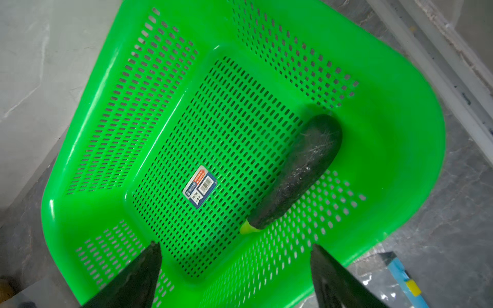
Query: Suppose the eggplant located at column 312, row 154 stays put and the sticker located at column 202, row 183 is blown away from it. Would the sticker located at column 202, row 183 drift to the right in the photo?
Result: No.
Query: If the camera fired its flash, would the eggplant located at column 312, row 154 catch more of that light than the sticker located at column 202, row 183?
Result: Yes.
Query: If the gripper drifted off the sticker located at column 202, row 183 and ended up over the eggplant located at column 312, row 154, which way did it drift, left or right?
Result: Right.
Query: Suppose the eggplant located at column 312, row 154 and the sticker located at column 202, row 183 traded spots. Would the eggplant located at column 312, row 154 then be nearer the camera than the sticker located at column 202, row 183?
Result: No.
